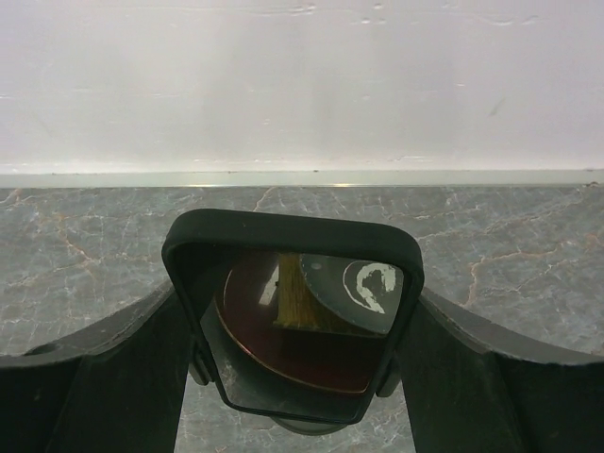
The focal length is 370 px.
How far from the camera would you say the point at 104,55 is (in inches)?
13.08

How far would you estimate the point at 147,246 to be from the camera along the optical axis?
0.395 metres

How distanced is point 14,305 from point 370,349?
15.33 inches

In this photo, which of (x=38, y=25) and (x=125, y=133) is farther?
(x=125, y=133)

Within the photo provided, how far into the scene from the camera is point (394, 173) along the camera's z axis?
1.451 feet

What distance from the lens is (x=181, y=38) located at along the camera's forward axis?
0.318 m

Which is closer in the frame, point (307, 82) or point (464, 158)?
point (307, 82)

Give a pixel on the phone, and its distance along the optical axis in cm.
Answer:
(295,311), 11.9 cm

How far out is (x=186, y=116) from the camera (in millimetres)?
391

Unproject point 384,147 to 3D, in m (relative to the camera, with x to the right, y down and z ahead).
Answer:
(0.098, -0.092, 0.428)

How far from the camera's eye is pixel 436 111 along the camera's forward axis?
383mm

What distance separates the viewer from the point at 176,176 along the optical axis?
446 mm

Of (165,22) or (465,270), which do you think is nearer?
(165,22)

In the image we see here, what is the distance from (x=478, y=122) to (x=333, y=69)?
173mm

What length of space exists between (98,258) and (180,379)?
1.062ft

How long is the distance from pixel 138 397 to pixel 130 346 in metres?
0.014

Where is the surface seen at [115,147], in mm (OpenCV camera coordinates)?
(-217, -93, 430)

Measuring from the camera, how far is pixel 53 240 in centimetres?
40.1
